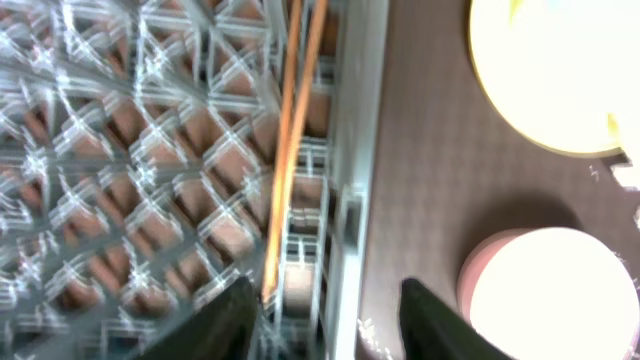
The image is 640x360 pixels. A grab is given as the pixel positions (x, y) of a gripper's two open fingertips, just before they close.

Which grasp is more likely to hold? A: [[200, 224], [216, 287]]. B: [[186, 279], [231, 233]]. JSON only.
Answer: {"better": "B", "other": "slips"}

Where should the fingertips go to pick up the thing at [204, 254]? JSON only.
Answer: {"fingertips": [[192, 266], [220, 241]]}

